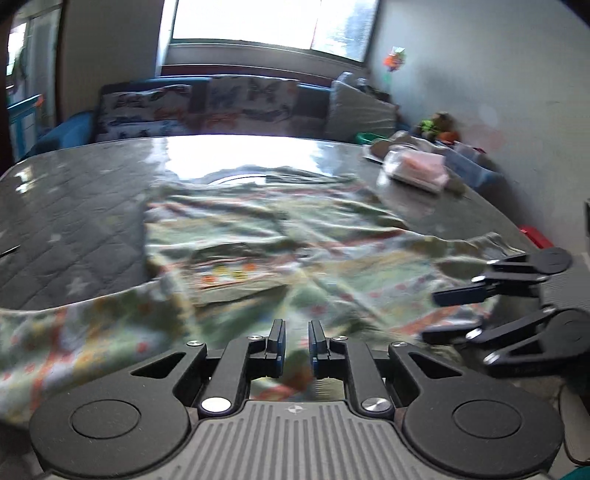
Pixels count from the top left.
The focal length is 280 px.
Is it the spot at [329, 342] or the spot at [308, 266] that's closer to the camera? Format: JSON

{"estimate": "spot at [329, 342]"}

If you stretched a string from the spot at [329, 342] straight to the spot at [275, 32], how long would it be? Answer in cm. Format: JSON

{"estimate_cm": 301}

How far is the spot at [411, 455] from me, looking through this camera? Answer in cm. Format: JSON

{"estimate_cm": 4}

